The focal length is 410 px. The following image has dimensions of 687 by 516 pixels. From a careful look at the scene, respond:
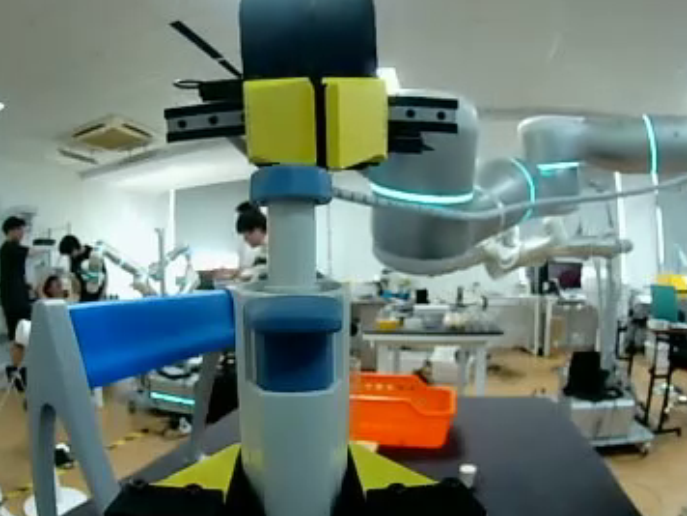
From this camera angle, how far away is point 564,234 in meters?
1.762

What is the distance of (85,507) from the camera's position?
0.364 metres

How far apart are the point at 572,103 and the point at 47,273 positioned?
6.186 m

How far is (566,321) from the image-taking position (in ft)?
14.811

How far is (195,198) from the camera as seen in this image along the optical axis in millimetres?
5922

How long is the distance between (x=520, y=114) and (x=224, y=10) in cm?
293.6

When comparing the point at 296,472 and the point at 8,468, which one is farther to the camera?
the point at 8,468

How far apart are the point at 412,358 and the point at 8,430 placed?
3610mm

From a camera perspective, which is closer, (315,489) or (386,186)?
(315,489)

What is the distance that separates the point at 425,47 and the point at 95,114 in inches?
115.91

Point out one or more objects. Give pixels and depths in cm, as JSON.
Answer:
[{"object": "pipette", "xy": [292, 449], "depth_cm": 9.0}]

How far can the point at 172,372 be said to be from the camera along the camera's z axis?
2729 millimetres

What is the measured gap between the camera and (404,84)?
3.307 metres

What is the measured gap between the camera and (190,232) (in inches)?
232.16

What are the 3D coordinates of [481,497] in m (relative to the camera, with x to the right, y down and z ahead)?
(0.190, 0.302, 0.446)

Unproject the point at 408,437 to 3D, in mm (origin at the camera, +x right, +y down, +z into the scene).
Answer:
(112, 289, 619)

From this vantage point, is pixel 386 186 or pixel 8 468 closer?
pixel 386 186

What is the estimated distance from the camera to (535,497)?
426mm
